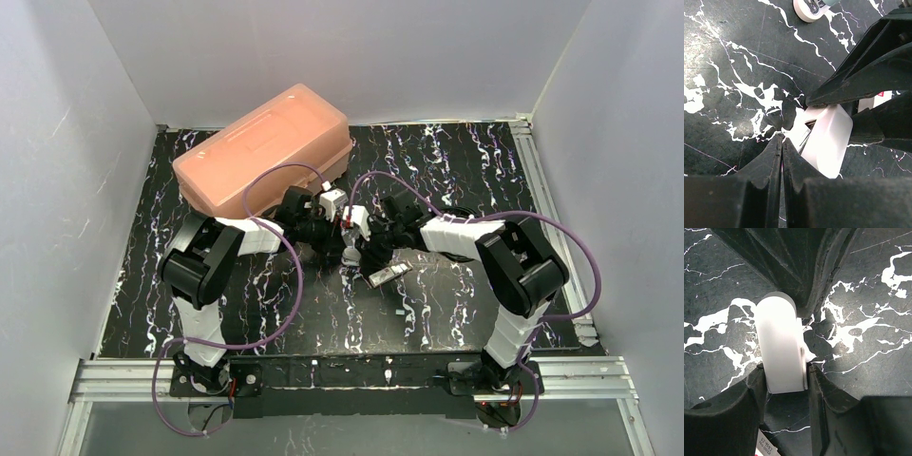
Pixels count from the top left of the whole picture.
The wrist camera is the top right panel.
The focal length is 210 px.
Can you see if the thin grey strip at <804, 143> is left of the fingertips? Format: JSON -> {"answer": false}
